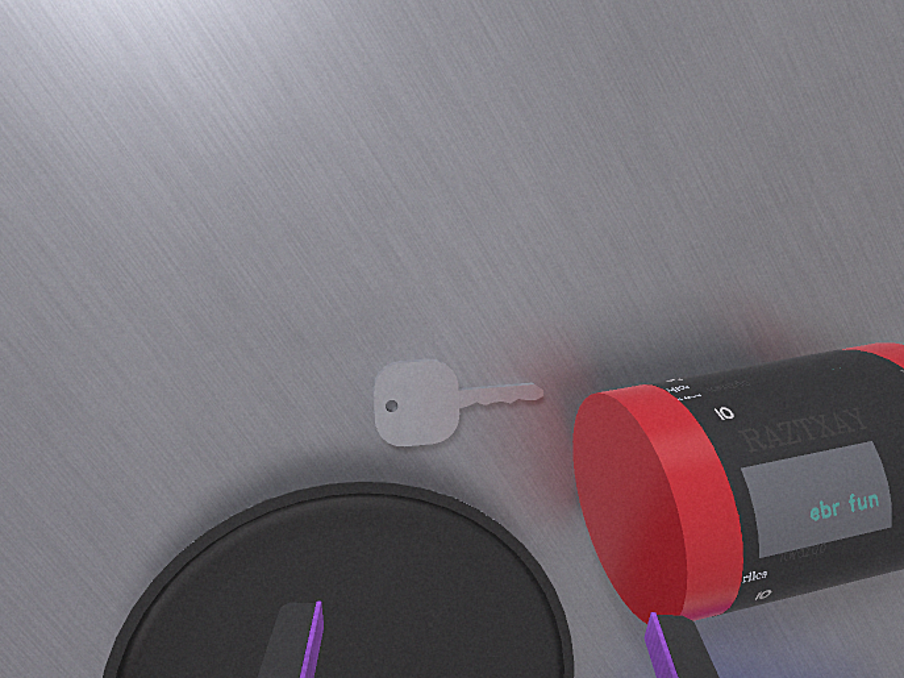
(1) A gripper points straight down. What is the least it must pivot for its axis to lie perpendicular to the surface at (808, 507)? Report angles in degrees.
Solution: 10
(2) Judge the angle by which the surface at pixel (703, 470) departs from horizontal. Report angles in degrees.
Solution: 36
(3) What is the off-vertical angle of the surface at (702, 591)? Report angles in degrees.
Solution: 72
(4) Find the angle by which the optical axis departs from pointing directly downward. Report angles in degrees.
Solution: 15
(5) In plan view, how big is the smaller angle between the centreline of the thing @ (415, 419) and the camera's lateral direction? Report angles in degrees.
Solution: 2
